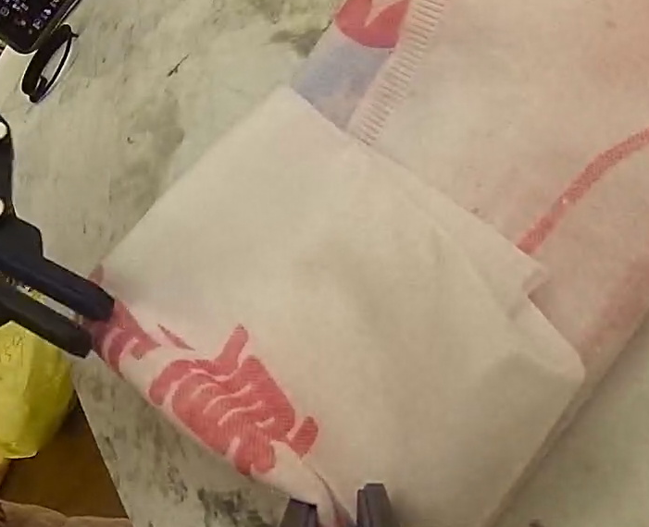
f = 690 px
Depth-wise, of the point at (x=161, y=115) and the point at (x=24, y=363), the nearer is the point at (x=161, y=115).
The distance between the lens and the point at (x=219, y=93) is 26.4cm.
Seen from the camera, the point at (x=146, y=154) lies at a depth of 28.9cm.
